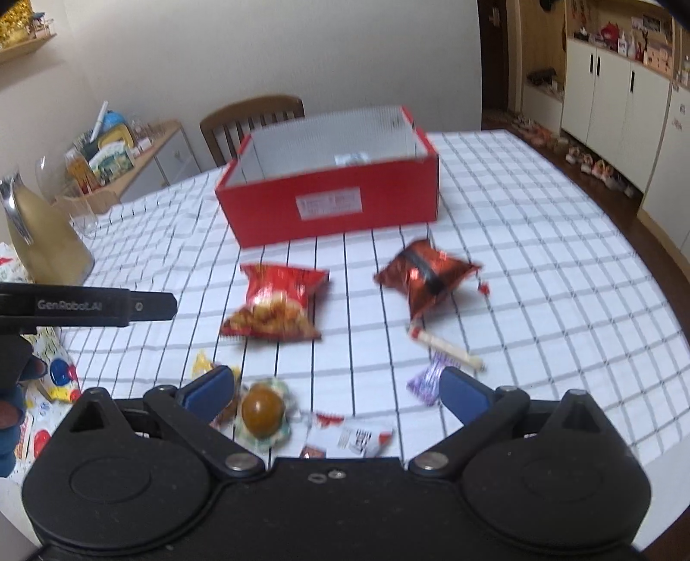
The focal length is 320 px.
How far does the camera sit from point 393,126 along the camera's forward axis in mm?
501

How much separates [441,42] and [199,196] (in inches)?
43.53

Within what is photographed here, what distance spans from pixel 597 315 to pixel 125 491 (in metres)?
0.41

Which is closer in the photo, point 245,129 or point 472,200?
point 472,200

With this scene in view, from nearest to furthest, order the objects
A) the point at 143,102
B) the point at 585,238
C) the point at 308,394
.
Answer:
the point at 308,394 < the point at 585,238 < the point at 143,102

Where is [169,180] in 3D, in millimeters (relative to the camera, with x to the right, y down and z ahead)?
(-603, -405, 984)

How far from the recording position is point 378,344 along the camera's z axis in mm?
313

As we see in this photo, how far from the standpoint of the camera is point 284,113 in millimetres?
1058

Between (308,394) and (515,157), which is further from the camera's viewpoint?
(515,157)

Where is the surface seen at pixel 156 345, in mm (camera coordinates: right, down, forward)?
(-231, 65, 358)

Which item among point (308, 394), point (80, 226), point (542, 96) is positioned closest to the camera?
point (308, 394)

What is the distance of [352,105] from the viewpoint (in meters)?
1.13

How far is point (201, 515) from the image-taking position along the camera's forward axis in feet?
0.13

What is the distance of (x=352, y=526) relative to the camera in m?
0.04

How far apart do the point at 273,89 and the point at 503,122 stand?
89.89 inches

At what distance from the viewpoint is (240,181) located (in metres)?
0.45

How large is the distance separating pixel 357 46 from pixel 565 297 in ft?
3.79

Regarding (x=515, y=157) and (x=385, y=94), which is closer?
(x=515, y=157)

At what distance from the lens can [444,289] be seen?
291mm

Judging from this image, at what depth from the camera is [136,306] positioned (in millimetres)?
158

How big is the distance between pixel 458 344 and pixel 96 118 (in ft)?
4.99

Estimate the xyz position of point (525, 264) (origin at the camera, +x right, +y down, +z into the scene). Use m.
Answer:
(0.229, -0.036, 0.344)

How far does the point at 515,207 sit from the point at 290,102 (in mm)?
916
